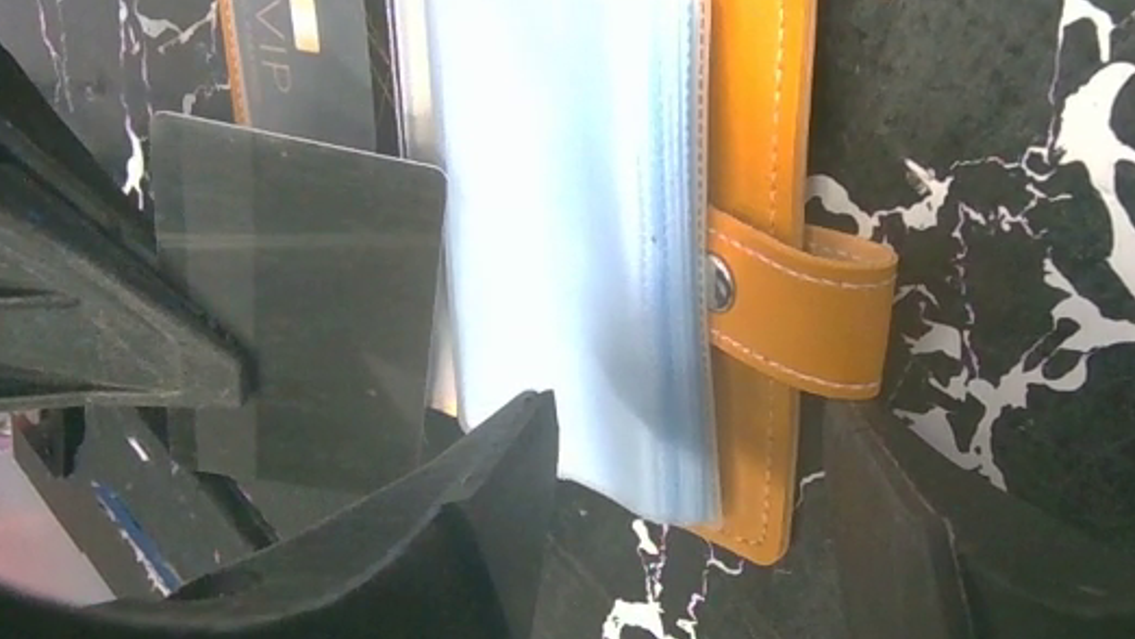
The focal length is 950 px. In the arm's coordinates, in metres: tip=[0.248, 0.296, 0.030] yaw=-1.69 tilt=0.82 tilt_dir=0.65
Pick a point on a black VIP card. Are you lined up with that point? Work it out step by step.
Black VIP card: pixel (312, 16)
Going straight down, the gripper lands at: (691, 407)
Gap right in the picture: about -0.095 m
Gap up in the picture: about 0.058 m
Picture right, in the arm's axes = (cos(yaw), sin(yaw)) = (cos(-1.69), sin(-1.69)) = (-0.119, -0.993)
Picture up, in the arm's axes = (-sin(yaw), cos(yaw)) = (0.993, -0.119)
Move = gap right * picture right + gap up * picture up = -0.095 * (-0.119, -0.993) + 0.058 * (0.993, -0.119) = (0.069, 0.087) m
New position = tip + move = (0.248, 0.296) + (0.069, 0.087) = (0.317, 0.383) m
Distance to move = sqrt(0.069^2 + 0.087^2) = 0.111 m
Lined up (within 0.02 m)? 0.111 >= 0.02, so no
